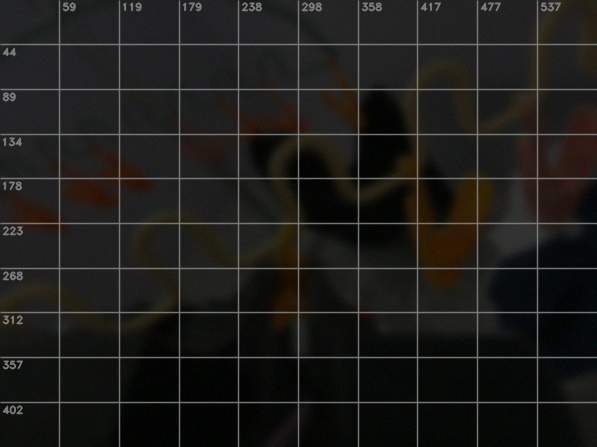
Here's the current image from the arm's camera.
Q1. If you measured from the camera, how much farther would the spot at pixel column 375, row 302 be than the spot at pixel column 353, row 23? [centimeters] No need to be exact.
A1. ~7cm

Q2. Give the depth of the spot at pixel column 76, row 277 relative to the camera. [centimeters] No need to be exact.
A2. ~78cm

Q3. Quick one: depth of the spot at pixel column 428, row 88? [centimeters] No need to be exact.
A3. ~42cm

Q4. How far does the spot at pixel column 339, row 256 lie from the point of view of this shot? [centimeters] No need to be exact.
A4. ~59cm

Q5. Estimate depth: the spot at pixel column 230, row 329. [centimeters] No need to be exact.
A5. ~8cm

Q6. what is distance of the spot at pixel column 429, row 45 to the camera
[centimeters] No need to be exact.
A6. ~37cm

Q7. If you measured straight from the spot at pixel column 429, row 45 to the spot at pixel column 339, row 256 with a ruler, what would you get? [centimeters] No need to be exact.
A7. ~33cm

